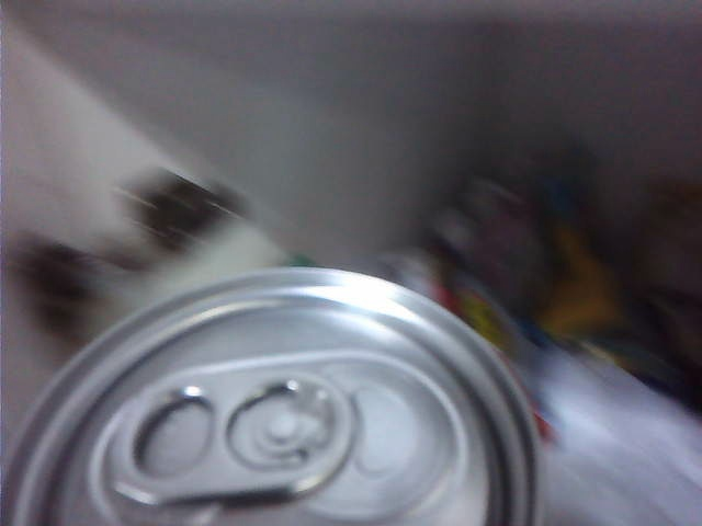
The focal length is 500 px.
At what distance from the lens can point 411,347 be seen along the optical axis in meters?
0.219

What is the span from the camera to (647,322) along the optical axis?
0.523 m

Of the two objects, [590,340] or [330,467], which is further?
[590,340]

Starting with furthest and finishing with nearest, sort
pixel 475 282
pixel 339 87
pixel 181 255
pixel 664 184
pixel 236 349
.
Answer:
pixel 664 184, pixel 475 282, pixel 339 87, pixel 181 255, pixel 236 349

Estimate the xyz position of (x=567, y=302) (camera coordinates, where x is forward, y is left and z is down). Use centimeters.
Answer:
(52.0, -21.9, 4.3)

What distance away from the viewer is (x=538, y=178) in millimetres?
573

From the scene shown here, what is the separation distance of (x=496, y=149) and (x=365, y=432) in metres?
0.578

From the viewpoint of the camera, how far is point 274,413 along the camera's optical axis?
0.189m

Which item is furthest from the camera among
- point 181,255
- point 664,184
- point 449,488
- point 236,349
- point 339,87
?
point 664,184

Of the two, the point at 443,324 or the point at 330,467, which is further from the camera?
the point at 443,324

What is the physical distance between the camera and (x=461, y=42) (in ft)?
1.738

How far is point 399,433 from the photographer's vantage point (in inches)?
7.24

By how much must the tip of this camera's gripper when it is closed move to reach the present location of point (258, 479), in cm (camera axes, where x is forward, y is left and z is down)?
(7.1, 2.4, 3.6)

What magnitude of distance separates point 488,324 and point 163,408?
309 mm

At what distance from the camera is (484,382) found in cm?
20.5

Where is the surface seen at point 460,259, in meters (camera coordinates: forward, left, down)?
(0.491, -0.101, -0.002)

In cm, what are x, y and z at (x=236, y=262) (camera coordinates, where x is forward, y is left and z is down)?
(30.9, 7.5, 0.1)

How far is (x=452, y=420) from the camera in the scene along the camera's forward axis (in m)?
0.188

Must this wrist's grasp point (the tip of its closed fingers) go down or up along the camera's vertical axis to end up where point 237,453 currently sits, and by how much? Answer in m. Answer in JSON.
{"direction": "down", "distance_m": 0.030}

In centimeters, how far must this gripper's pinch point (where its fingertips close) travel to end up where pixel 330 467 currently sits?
8.4

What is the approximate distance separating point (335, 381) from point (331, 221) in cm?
21.4

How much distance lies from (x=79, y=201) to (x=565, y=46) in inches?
22.32

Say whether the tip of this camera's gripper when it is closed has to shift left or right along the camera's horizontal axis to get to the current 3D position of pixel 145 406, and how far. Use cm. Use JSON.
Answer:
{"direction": "left", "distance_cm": 7.2}

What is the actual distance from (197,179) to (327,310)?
0.340 ft

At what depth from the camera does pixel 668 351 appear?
19.23 inches

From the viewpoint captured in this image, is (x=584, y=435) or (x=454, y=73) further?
(x=454, y=73)

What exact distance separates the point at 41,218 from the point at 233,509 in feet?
0.445
